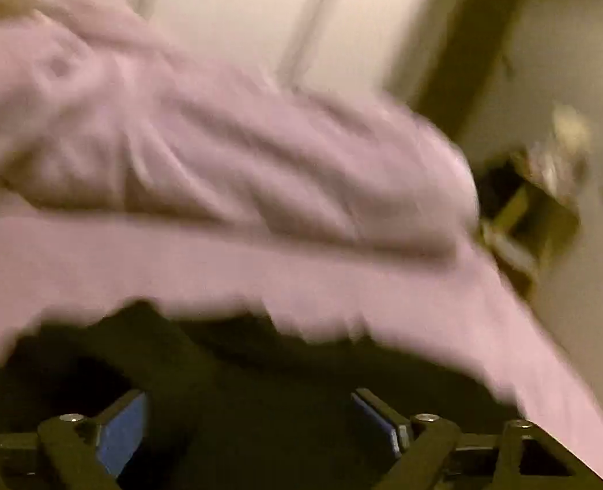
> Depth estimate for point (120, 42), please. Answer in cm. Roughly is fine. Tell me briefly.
51 cm or so.
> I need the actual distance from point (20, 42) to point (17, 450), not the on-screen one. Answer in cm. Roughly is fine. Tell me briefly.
approx 48 cm
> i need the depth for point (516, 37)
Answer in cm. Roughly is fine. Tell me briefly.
Point (516, 37) sits about 268 cm away.
